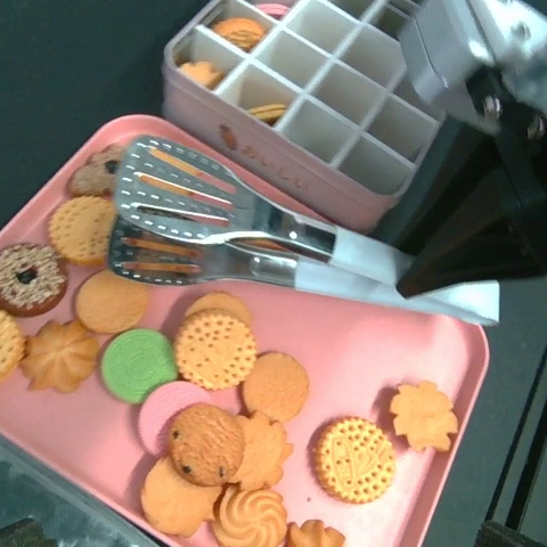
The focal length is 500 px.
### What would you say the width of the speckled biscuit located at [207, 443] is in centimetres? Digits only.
4.0

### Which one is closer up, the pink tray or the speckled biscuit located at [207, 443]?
speckled biscuit

